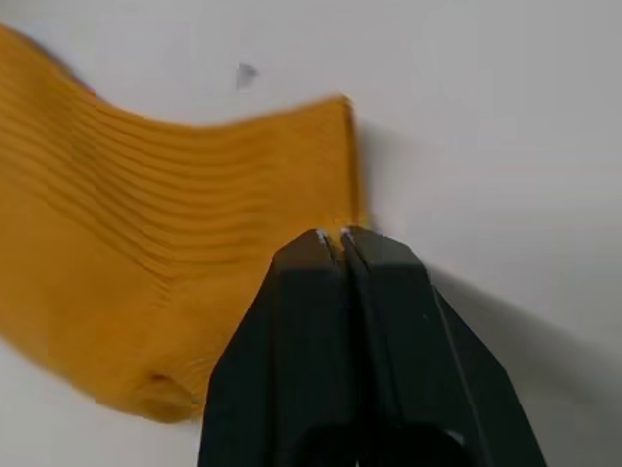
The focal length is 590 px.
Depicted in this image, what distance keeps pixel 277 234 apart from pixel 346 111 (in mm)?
30

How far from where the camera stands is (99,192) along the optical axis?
0.140 meters

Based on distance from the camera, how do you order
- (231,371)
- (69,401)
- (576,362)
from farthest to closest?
(69,401) > (576,362) > (231,371)

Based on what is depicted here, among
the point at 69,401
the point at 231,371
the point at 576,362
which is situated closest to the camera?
the point at 231,371

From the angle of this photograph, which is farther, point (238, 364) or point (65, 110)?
point (65, 110)

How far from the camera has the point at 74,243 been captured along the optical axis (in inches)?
5.35

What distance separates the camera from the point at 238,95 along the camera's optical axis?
0.481 ft

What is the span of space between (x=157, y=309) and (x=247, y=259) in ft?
0.074

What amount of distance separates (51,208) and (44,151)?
0.059 ft

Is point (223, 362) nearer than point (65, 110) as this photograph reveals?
Yes

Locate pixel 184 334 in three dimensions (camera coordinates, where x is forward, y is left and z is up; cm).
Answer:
(11.7, 2.5, -2.0)

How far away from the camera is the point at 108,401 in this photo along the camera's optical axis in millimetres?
122

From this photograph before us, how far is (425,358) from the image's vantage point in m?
0.065

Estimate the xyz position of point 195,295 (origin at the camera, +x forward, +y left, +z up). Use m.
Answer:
(0.121, 0.024, -0.013)

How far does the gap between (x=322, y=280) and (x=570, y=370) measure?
0.062 metres

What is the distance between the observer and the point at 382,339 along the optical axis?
68 millimetres

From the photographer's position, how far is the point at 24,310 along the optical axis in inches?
5.30

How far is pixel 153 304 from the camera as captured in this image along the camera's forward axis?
12.6 cm

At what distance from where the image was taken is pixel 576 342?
111 mm

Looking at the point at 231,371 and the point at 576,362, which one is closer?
the point at 231,371

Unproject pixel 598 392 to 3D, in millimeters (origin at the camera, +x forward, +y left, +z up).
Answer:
(108, -51, -28)
